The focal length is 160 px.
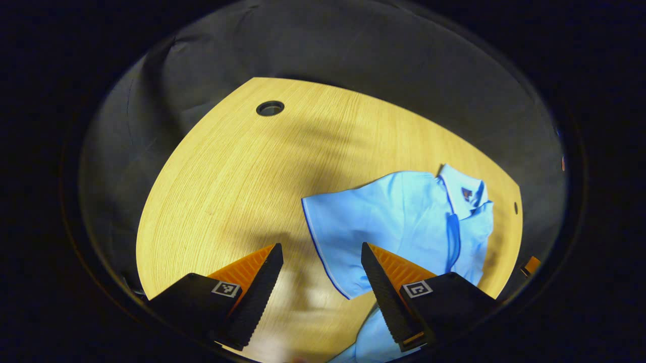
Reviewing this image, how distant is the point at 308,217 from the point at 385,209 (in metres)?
0.10

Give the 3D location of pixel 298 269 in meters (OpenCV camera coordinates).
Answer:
(-0.028, 0.112, 0.163)

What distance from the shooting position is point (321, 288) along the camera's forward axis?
0.15 metres

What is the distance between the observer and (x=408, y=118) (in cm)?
29.6

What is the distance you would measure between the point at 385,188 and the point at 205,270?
0.28 metres

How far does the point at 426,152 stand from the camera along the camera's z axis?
0.854ft

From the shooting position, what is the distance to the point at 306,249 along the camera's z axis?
17.6 cm

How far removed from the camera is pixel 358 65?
24.2cm

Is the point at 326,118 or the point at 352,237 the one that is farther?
the point at 326,118

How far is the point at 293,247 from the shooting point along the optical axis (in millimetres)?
175

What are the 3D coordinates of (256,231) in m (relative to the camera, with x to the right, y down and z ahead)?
(-0.080, 0.065, 0.178)

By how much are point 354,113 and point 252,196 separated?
242 mm

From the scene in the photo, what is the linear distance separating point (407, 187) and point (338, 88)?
11.46 inches

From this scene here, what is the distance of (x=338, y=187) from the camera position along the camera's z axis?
214 millimetres

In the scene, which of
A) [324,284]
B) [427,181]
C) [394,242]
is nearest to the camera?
[324,284]

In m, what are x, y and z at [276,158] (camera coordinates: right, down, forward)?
(-0.067, -0.043, 0.223)

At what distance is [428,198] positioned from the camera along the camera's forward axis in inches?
8.52

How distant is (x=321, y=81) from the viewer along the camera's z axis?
0.32 metres

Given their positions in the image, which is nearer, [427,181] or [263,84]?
[427,181]

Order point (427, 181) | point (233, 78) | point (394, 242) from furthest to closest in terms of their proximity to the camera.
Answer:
point (233, 78)
point (427, 181)
point (394, 242)

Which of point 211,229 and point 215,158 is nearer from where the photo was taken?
point 211,229

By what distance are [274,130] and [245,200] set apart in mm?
138
